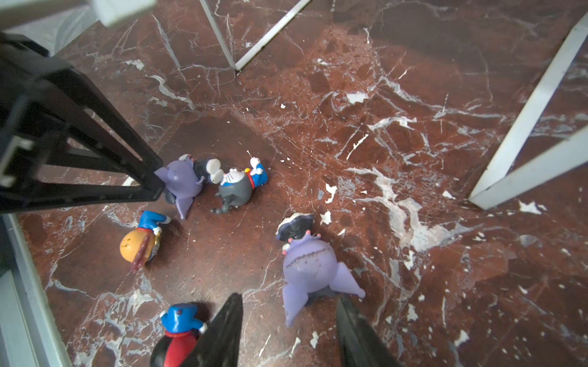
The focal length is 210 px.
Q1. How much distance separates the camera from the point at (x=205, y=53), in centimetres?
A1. The camera is 30.0 cm from the point at (x=205, y=53).

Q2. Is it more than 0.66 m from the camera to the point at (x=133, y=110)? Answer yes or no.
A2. no

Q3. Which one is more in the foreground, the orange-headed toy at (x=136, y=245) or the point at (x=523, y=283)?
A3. Closer: the point at (x=523, y=283)

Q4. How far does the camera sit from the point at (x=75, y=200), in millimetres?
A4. The point at (x=75, y=200) sits about 125 mm away.

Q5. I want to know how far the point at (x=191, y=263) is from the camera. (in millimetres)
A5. About 183 mm.

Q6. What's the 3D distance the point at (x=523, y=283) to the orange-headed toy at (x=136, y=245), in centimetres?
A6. 27.9 cm or so.

